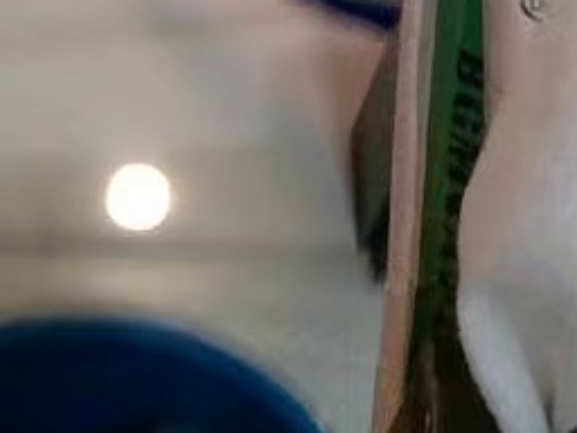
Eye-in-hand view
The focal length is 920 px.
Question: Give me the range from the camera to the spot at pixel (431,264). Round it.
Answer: About 9 cm.

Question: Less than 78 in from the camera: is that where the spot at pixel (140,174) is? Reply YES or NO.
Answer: YES

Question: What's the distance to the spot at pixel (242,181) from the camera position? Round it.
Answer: It's 92 cm away.

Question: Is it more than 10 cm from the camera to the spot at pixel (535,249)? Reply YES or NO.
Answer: NO

